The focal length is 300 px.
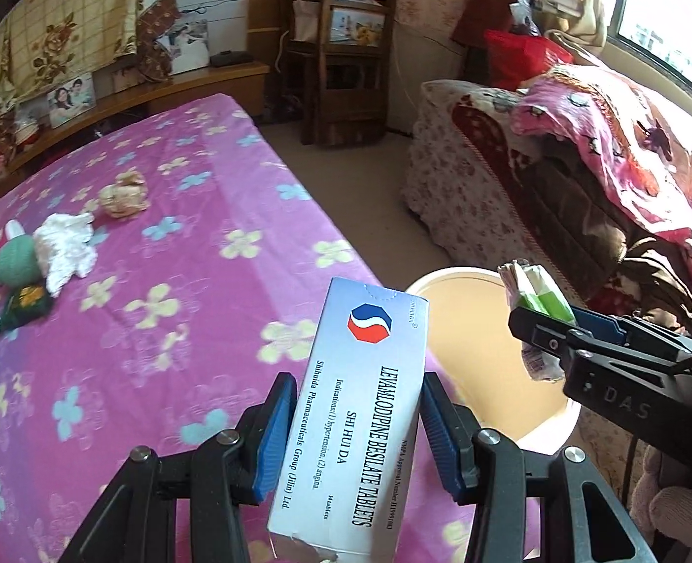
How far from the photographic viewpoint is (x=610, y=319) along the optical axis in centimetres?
13.3

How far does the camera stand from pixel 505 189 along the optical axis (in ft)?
1.92

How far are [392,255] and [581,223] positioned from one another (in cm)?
55.7

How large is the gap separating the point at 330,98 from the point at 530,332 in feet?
4.26

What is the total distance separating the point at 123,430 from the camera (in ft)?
0.46

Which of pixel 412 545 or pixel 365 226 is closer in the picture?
pixel 412 545

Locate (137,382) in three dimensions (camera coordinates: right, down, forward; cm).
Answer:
(-14.4, 6.6, 16.4)

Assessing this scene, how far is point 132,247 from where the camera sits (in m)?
0.24

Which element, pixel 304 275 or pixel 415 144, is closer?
pixel 304 275

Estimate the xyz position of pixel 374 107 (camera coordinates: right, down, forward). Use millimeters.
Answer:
(127, -827, 1261)

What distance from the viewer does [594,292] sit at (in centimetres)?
42.8

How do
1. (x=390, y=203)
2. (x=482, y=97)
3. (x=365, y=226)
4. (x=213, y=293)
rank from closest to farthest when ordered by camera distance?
(x=213, y=293)
(x=482, y=97)
(x=365, y=226)
(x=390, y=203)

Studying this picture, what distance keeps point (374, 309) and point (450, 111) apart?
723 mm

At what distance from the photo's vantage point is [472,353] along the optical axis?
47.2 cm

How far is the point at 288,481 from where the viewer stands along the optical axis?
81 millimetres

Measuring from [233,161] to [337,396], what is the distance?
35.3cm

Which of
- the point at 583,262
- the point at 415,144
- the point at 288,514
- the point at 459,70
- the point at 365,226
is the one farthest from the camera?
the point at 459,70

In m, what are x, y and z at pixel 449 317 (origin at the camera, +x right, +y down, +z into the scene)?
(0.153, 0.052, 0.428)

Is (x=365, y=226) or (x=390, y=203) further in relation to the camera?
(x=390, y=203)

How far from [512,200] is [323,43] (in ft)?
3.35

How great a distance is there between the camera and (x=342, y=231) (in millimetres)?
946

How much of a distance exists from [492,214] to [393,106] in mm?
1030

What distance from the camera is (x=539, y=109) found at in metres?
0.42
